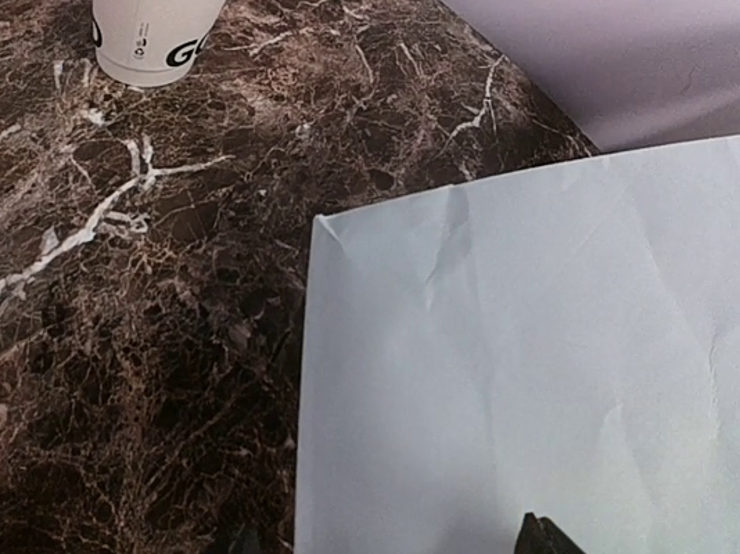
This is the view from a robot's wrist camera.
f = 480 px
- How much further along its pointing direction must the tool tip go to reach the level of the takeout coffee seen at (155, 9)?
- 14.9 cm or so.
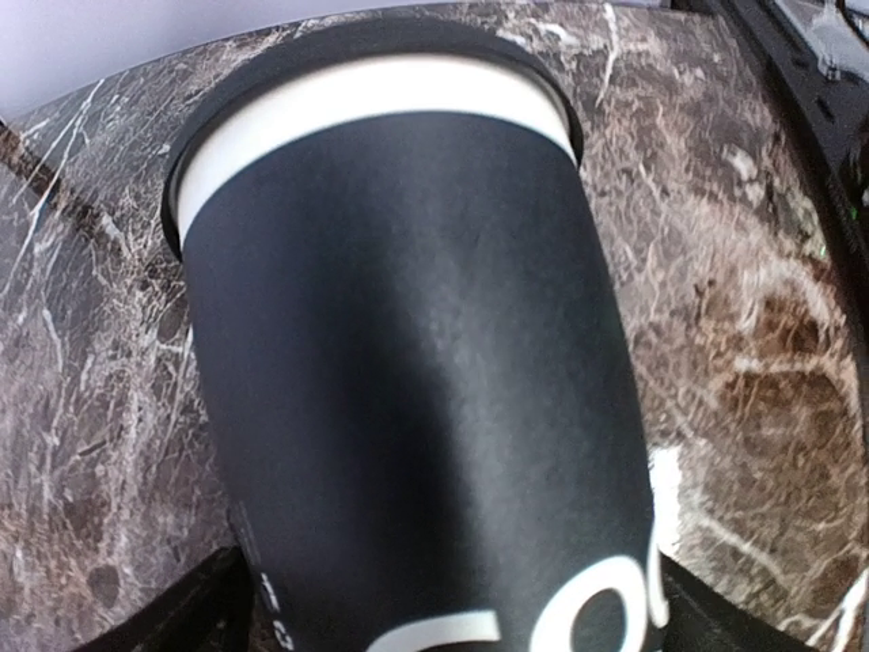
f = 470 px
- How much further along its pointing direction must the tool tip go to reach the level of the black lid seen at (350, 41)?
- 1.6 cm or so.
